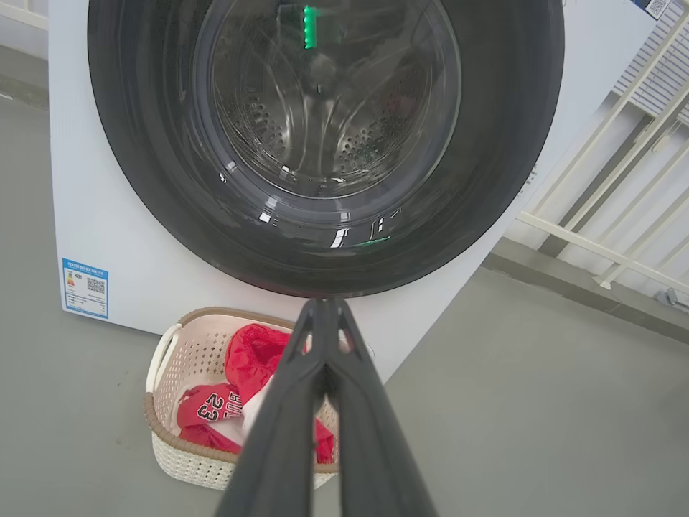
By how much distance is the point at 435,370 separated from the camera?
89.3 centimetres

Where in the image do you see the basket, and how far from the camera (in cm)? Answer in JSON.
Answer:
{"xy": [180, 360], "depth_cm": 52.2}

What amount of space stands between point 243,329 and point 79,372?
0.887 feet

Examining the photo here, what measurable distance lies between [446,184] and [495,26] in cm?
17.1

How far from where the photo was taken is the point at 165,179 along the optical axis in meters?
0.425

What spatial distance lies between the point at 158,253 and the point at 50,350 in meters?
0.256

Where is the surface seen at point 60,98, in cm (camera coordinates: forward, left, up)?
(39.7, 33.7, 19.2)

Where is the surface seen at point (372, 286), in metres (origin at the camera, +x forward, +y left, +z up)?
(0.514, -0.042, -0.042)

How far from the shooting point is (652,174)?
61.82 inches

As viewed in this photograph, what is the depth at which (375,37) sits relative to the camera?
40.5cm

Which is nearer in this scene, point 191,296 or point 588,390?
point 191,296

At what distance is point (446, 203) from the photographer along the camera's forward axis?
46.4cm

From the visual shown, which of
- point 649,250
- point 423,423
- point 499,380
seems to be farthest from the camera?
point 649,250

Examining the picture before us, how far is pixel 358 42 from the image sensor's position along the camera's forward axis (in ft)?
1.347

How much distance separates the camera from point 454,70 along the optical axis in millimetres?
402

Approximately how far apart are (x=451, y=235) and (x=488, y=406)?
1.946 feet

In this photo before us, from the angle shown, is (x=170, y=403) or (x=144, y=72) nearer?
(x=144, y=72)

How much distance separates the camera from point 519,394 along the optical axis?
0.954m
